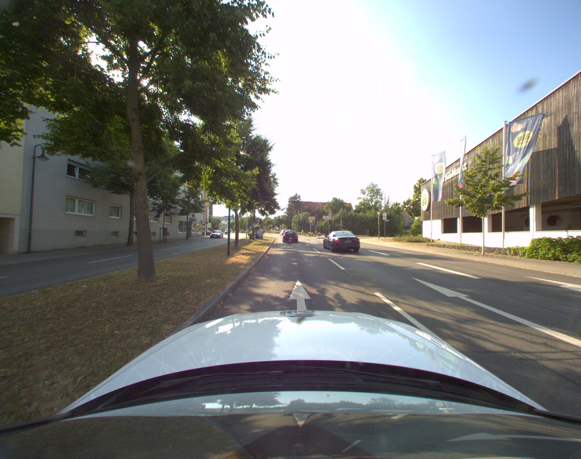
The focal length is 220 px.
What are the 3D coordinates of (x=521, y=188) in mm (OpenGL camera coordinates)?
(14392, 2463, -13781)

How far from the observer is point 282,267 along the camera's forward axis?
29.1 ft

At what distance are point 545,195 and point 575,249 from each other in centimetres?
470

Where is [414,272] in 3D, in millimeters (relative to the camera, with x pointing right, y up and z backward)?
(4156, -1518, -7510)

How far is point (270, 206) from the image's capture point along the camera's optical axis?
90.0ft

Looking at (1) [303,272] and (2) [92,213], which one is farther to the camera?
(2) [92,213]

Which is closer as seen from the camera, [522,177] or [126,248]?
[522,177]

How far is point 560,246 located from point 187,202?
37.1 m

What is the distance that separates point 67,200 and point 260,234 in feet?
64.6

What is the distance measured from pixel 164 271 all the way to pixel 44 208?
14725 mm

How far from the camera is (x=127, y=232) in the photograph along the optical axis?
23059 millimetres

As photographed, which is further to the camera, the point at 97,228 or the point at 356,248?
the point at 97,228

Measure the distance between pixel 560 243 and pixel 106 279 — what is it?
680 inches

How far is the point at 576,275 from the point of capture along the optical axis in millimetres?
6649

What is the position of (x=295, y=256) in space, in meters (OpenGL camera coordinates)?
(0.09, -1.59, -12.47)

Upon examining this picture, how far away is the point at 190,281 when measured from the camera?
600 cm

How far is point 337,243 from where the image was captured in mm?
13626

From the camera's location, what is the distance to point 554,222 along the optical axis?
57.5 feet

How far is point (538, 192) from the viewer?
12.6 metres

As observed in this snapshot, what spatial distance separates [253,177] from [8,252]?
54.1 feet

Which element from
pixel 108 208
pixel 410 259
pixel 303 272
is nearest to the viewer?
pixel 303 272

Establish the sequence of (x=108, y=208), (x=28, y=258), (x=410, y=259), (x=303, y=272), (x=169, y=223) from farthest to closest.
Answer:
(x=169, y=223) > (x=108, y=208) > (x=28, y=258) > (x=410, y=259) > (x=303, y=272)

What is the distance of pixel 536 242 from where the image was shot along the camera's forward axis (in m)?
10.3
